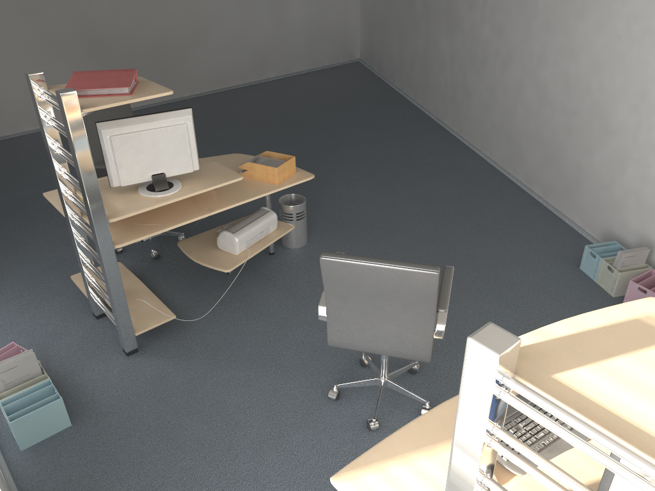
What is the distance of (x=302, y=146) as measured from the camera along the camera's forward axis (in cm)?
629

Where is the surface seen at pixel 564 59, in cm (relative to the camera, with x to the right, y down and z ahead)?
(188, -148, 449)

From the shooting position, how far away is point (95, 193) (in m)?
2.84

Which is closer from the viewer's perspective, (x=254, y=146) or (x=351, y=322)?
(x=351, y=322)

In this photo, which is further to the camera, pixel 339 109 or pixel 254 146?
pixel 339 109

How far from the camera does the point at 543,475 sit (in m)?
1.10

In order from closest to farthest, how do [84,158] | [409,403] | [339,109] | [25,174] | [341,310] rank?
[341,310], [84,158], [409,403], [25,174], [339,109]

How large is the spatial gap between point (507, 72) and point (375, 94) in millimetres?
2909

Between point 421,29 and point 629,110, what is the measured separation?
3.77 metres

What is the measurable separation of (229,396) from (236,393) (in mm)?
37

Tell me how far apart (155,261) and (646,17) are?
375cm

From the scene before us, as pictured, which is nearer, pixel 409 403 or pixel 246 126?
pixel 409 403

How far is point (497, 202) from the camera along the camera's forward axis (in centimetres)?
503

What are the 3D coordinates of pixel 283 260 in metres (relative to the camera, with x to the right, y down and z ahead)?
(-0.33, 0.11, 4.25)

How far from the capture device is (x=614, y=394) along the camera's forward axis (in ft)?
3.49

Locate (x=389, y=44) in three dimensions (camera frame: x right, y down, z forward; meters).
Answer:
(0.90, -2.94, 8.28)

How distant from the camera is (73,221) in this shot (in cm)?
331

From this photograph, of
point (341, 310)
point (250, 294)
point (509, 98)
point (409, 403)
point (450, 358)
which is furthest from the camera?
point (509, 98)

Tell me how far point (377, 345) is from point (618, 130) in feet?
8.69

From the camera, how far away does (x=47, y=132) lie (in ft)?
9.93

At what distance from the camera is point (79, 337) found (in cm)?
352

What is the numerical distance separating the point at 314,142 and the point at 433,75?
179 cm

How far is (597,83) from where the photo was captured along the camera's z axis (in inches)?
164
